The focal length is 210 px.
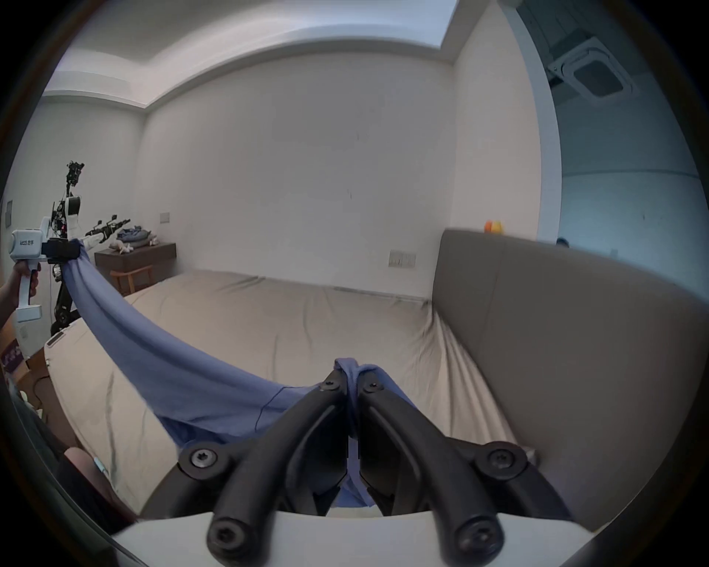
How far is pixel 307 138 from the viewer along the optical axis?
1.18 m

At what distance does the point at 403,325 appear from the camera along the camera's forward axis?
101.1 cm

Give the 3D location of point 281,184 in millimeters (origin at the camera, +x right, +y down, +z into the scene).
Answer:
(-499, -684, 1283)

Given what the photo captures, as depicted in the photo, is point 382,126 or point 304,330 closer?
point 304,330

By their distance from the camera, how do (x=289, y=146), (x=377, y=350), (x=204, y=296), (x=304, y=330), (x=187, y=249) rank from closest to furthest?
(x=377, y=350) → (x=304, y=330) → (x=204, y=296) → (x=289, y=146) → (x=187, y=249)

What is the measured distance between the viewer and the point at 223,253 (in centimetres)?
145.3

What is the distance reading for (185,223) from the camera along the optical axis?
1.40 metres

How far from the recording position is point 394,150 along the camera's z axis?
1170 millimetres

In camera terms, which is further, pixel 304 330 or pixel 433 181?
pixel 433 181

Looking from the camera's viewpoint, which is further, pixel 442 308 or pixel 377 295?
pixel 377 295

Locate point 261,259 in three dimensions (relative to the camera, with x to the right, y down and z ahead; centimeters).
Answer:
(-69.0, -18.1, 144.7)

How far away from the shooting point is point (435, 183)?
1.21m

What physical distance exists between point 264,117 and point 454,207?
4.912ft

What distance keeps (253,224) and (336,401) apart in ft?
5.13

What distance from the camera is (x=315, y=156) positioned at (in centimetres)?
121.6

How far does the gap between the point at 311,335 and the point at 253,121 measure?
5.144ft

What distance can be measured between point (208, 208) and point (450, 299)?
1853 mm

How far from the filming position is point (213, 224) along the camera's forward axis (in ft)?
4.57

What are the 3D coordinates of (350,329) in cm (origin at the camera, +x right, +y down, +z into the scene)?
(-1.9, 20.7, 92.8)

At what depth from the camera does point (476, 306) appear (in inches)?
29.50

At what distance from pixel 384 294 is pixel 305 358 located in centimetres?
83.3

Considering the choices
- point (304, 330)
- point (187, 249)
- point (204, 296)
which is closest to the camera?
point (304, 330)

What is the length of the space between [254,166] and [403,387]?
5.251ft
